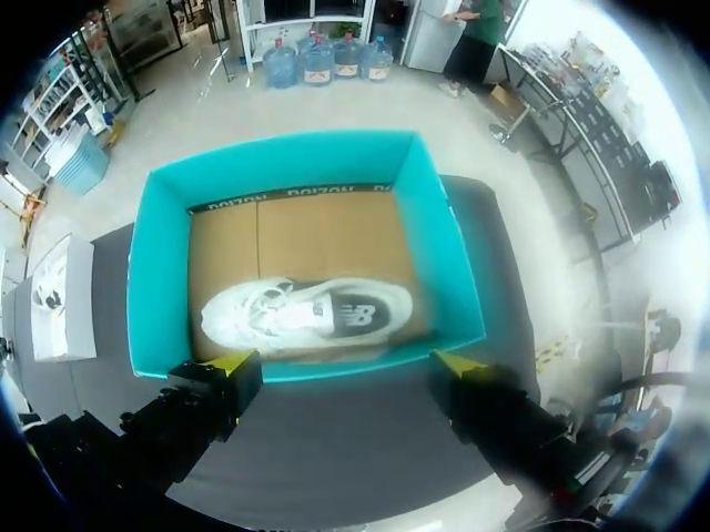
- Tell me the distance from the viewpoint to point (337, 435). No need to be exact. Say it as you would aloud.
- Thirty-one centimetres
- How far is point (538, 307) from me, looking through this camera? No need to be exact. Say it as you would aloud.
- One hundred twenty-one centimetres
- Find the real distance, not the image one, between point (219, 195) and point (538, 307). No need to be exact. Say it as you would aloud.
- One hundred eighty-one centimetres
